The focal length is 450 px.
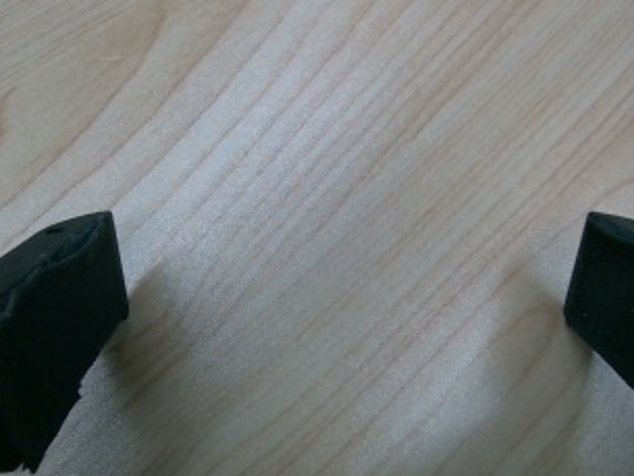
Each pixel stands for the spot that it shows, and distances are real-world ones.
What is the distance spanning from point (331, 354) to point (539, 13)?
0.112m

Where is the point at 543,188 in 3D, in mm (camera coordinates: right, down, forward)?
(53, -12, 106)

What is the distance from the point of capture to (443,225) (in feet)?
0.336

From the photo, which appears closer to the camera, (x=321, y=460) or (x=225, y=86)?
(x=321, y=460)

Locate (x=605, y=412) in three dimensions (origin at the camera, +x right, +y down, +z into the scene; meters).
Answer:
(0.057, 0.034, 0.088)

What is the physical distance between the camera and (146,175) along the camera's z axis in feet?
0.346

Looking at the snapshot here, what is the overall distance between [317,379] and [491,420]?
35mm

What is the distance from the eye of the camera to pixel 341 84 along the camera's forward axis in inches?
4.60

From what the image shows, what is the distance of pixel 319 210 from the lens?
103 mm

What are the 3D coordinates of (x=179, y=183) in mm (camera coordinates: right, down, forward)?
(-32, -13, 105)

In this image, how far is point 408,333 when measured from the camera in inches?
3.66

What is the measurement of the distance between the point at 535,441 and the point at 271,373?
5.2 cm

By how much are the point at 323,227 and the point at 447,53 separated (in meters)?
0.062

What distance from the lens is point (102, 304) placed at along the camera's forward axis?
76 mm

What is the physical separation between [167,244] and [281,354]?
3.5 centimetres

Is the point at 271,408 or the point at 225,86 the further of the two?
the point at 225,86

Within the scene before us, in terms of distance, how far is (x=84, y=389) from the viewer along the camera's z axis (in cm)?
8.8

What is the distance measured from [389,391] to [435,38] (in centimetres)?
9.4

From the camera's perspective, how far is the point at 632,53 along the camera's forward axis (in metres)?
0.123

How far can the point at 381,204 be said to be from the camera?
0.341 ft

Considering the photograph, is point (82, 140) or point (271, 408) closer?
point (271, 408)
